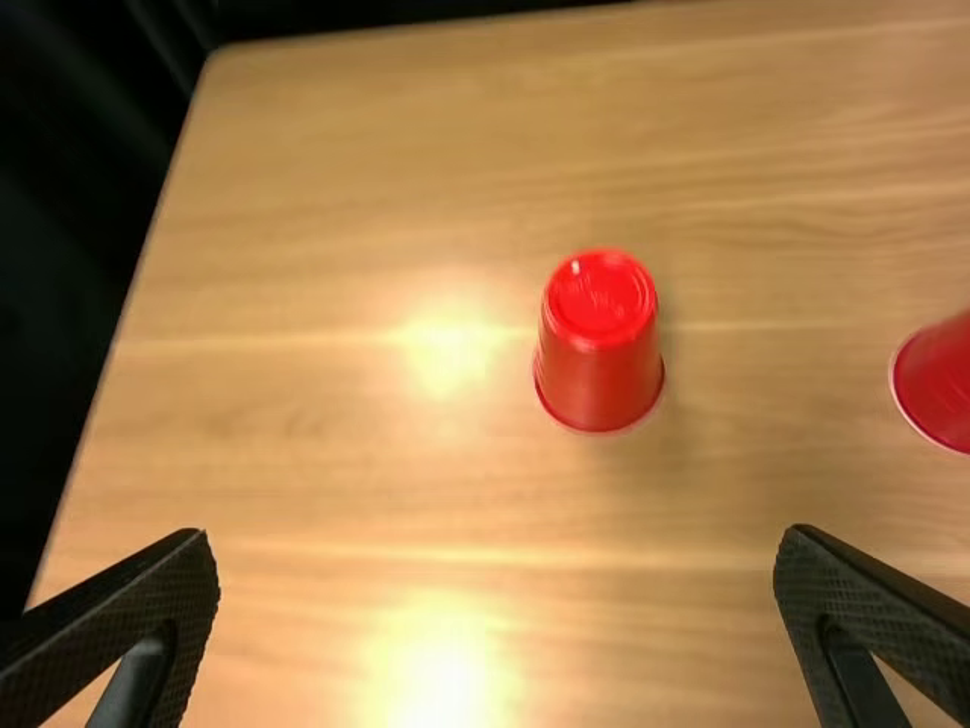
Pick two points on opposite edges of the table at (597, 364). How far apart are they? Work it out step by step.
True span ≈ 60.6 cm
Edge pixels: (109, 364), (887, 364)
Span in the image = 887 - 109 = 778 px
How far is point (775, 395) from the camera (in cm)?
40.9
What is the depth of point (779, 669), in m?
0.346
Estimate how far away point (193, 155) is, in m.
0.583
